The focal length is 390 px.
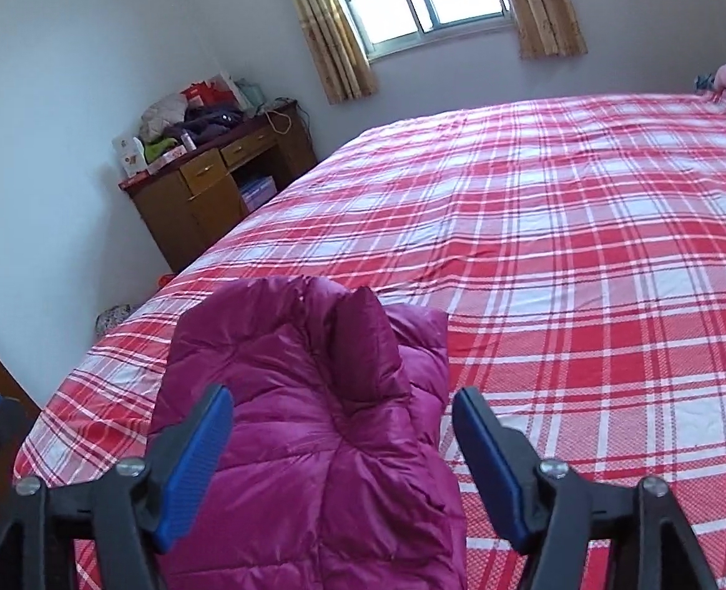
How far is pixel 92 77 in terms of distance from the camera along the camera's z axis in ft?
5.030

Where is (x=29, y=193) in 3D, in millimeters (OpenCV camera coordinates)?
(-1692, -524, 1340)

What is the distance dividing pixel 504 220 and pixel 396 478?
0.397 metres

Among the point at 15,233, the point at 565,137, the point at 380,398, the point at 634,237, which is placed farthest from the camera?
the point at 15,233

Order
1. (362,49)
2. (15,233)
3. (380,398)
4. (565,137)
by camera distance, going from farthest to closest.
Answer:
(362,49)
(15,233)
(565,137)
(380,398)

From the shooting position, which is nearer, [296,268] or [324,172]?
[296,268]

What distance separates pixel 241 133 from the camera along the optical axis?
196.8 centimetres

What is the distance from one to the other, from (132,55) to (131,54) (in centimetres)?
1.4

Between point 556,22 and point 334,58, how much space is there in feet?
4.221

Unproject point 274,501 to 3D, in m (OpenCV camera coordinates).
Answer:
(-0.046, 0.113, 0.182)

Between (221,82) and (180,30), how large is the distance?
0.579m

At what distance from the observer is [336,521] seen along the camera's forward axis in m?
0.171

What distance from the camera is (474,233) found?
47.5 cm

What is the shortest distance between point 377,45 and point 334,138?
0.698 meters

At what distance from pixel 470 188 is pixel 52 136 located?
2.107 m

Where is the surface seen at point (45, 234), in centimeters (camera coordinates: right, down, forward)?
(-162.9, -31.3, 144.3)

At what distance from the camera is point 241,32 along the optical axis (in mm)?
2115

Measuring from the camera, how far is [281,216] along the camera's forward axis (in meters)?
0.803

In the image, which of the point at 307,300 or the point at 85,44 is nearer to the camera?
the point at 307,300

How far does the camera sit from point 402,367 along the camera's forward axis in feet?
0.851

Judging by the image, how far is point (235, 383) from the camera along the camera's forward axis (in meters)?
0.277

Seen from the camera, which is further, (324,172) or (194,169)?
(194,169)

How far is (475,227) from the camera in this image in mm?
483
